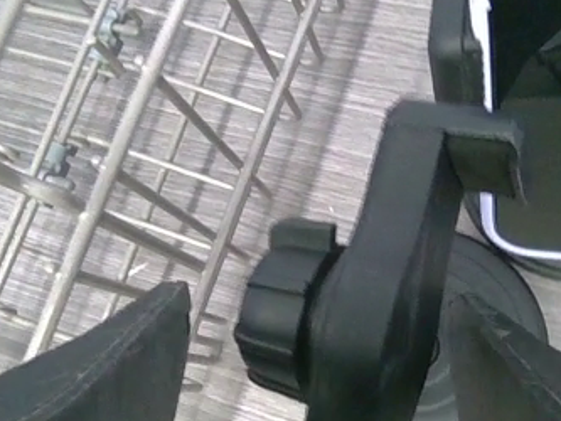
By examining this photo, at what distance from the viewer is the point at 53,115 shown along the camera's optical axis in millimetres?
354

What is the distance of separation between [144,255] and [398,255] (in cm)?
26.2

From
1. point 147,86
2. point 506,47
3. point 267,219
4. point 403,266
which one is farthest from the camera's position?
point 267,219

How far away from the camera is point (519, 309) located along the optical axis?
27.5 cm

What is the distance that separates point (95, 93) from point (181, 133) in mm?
62

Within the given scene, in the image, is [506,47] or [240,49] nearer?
[506,47]

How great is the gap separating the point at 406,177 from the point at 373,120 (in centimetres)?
23.4

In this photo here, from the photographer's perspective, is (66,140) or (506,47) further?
(66,140)

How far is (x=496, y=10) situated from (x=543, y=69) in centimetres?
1.6

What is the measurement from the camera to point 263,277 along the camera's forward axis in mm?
109

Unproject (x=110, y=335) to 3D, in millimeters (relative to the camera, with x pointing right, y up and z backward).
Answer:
(-28, -21, -112)

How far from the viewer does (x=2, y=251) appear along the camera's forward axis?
356 millimetres

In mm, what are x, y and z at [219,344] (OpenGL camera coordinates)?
(-29, -64, -318)

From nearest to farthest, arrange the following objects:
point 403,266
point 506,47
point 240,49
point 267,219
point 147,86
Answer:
1. point 403,266
2. point 506,47
3. point 147,86
4. point 267,219
5. point 240,49

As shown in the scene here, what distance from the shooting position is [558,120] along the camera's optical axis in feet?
0.433

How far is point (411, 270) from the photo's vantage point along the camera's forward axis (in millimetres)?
98

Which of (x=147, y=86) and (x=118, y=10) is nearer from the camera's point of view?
(x=147, y=86)

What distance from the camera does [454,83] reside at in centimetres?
13.1

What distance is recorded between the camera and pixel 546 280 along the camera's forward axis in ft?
0.949

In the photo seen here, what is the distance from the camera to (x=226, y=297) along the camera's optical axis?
0.329 m

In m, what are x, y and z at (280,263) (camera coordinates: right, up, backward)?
(0.000, -0.009, -0.110)

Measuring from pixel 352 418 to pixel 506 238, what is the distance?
0.094m

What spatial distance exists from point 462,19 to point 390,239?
0.167 ft
